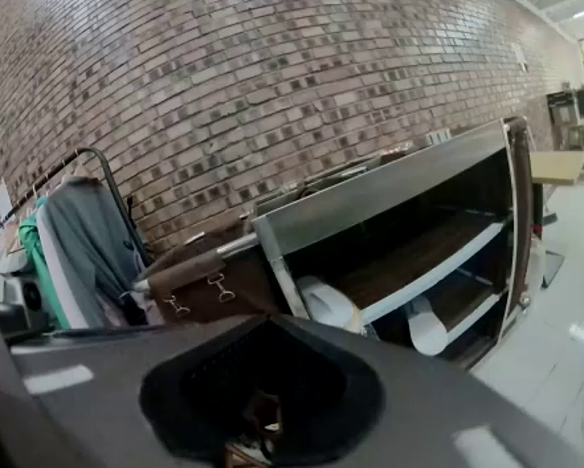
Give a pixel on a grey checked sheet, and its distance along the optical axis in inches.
I don't see a grey checked sheet.
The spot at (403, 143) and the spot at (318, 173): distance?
About 19.1 inches.
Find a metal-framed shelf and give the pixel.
(379, 206)
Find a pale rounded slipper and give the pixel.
(327, 305)
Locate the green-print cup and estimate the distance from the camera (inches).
This photo doesn't show any green-print cup.
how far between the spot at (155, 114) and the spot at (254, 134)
About 17.7 inches.
